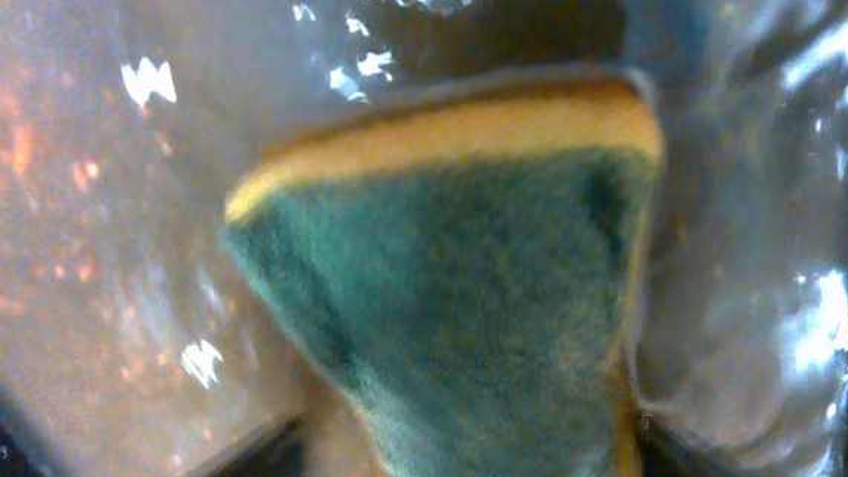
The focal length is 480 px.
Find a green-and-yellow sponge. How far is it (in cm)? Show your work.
Location: (444, 294)
Edges: (266, 302), (633, 302)
Size in the image = 633 - 266 = 367 px
True size ≈ 6.6 cm
Distance = focal length × true size / size in the image = 480 × 6.6 / 367 = 8.6 cm
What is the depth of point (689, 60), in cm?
6.8
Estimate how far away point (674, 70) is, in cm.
6.9
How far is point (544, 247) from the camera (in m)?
0.078
